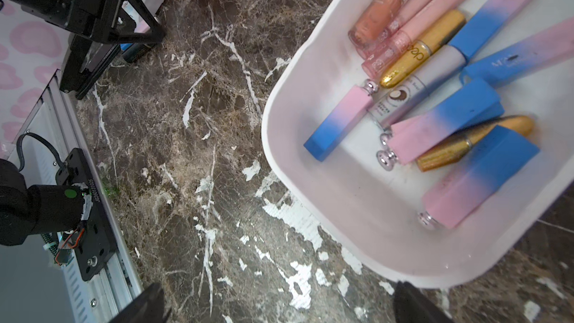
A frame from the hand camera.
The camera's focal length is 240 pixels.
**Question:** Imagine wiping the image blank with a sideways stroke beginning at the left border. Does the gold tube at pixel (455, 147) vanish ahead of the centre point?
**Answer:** no

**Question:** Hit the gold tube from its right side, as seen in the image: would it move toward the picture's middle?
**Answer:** yes

